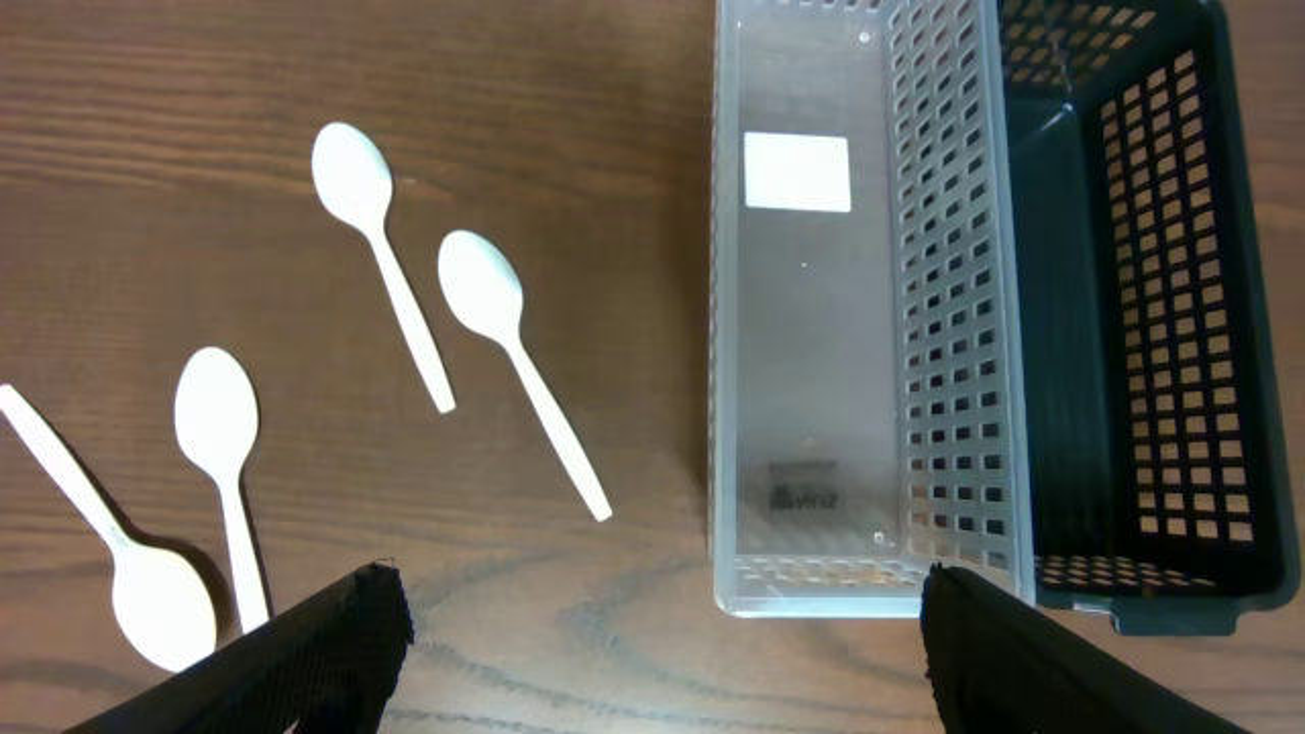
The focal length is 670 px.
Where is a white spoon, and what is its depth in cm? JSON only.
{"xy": [478, 278], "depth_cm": 34.5}
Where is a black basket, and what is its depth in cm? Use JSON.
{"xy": [1157, 459], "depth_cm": 33.5}
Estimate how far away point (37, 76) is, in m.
0.340
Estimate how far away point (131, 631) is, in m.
0.301
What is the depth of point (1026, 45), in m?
0.363
